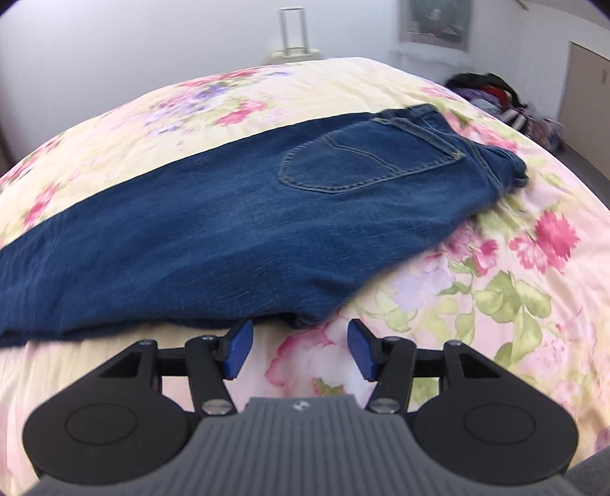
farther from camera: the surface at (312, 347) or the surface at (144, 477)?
the surface at (312, 347)
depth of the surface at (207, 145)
39.6 cm
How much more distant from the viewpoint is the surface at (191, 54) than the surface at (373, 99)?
99.8 cm
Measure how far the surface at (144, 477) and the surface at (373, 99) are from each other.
58.4 cm
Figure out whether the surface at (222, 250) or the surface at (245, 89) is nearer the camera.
the surface at (222, 250)
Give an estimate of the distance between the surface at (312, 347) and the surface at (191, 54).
208.3 cm
